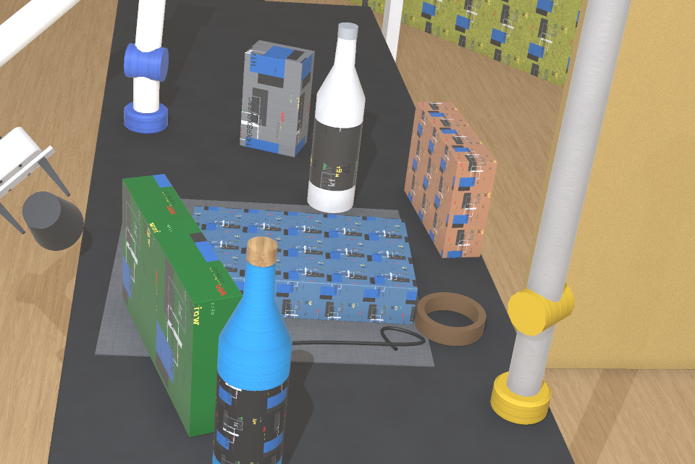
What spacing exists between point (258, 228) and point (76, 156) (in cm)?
228.3

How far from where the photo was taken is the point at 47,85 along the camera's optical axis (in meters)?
4.206

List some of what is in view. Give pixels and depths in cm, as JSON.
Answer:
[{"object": "cup", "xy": [53, 220], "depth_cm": 146.1}]

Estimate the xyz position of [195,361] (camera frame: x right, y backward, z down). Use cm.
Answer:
(-16.8, -122.0, 14.3)

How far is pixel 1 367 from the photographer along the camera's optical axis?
8.861 feet

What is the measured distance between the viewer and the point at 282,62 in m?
1.863

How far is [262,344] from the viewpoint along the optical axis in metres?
1.103

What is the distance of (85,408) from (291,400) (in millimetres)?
246

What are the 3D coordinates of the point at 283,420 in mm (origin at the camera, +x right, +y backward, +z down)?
(-68, -1173, 201)

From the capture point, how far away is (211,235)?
155.8 cm

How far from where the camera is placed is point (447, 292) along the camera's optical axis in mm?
1555

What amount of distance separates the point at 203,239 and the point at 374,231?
38.0cm

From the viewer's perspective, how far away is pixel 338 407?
1.349 metres

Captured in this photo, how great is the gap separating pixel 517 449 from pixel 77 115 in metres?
3.009

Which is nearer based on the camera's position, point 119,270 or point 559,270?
point 559,270

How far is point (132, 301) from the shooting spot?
1446 millimetres

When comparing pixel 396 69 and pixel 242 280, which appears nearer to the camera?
pixel 242 280

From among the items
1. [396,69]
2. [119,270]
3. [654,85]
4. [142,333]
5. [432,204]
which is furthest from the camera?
[654,85]
